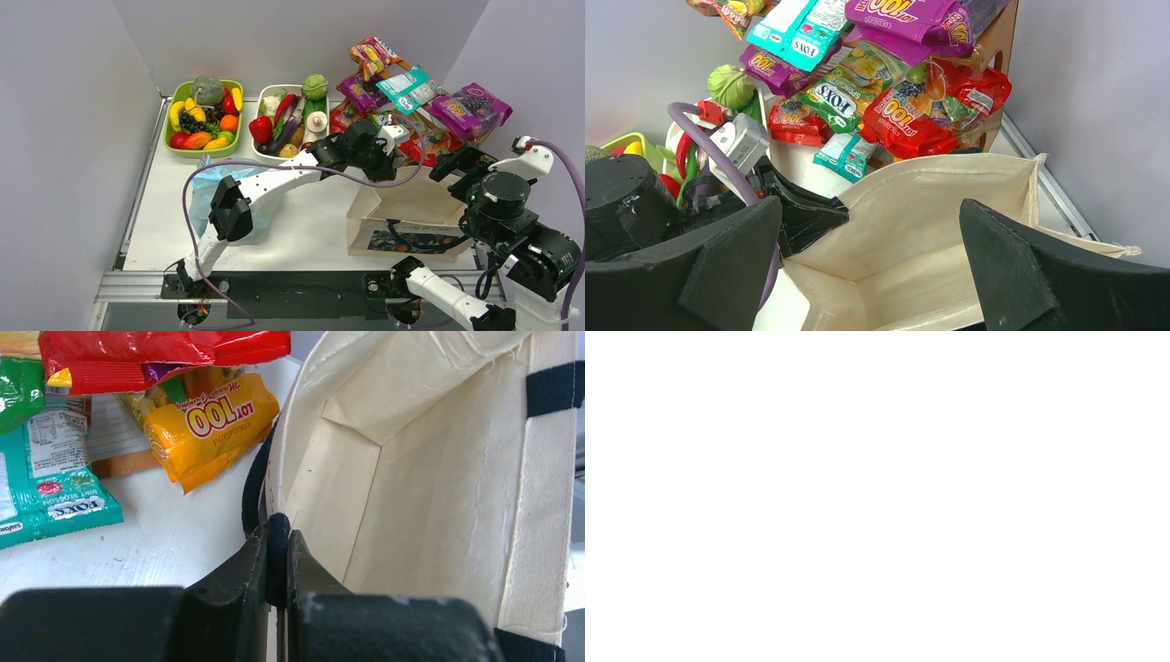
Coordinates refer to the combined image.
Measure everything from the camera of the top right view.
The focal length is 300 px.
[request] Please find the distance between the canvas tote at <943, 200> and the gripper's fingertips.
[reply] Around 0.272 meters to the canvas tote at <943, 200>.
